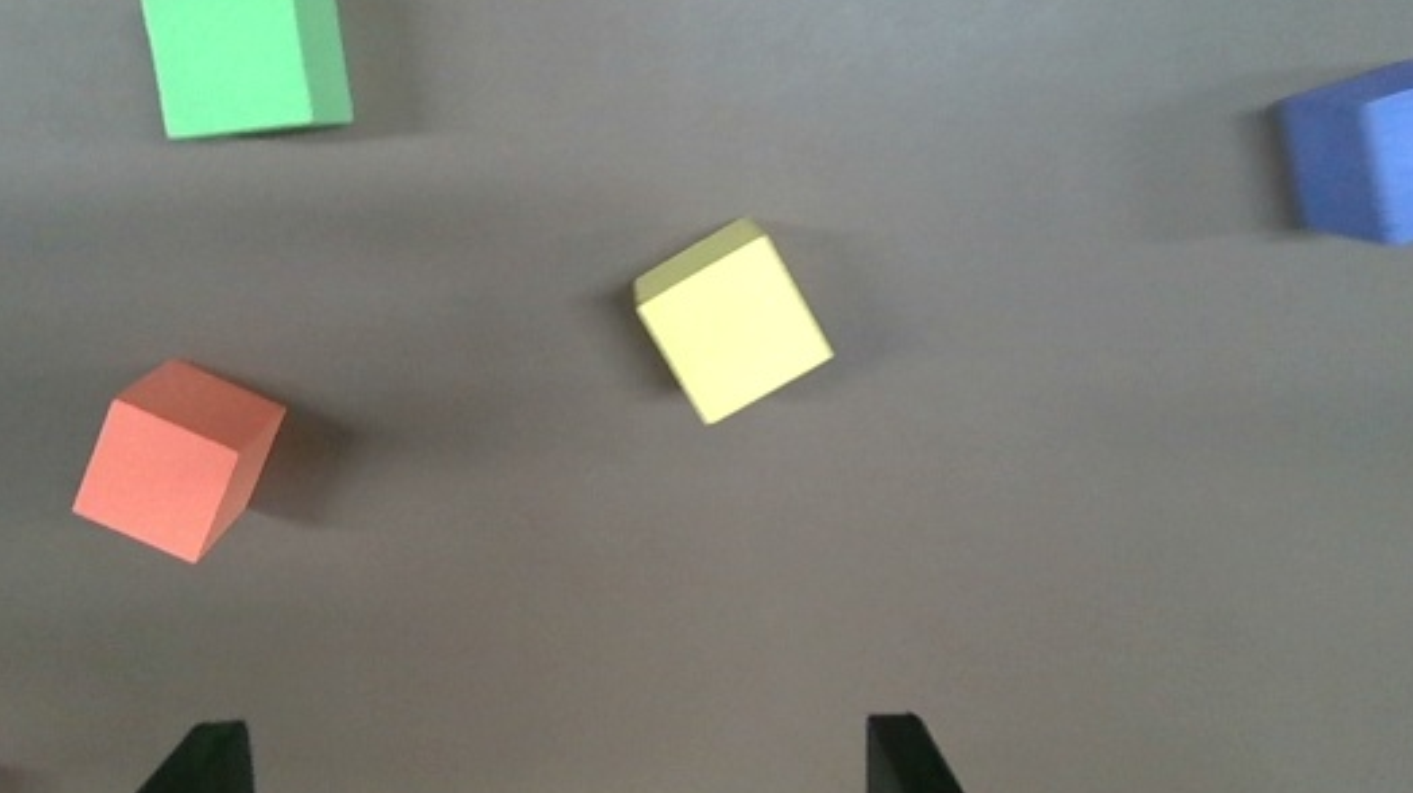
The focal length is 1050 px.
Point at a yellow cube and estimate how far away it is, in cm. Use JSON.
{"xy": [737, 333], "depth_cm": 43.3}
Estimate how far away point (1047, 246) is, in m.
0.482
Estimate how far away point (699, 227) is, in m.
0.483
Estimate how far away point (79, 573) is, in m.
0.535
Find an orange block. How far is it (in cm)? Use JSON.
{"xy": [184, 441], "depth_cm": 44.5}
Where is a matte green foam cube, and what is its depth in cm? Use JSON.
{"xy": [244, 44], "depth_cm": 40.6}
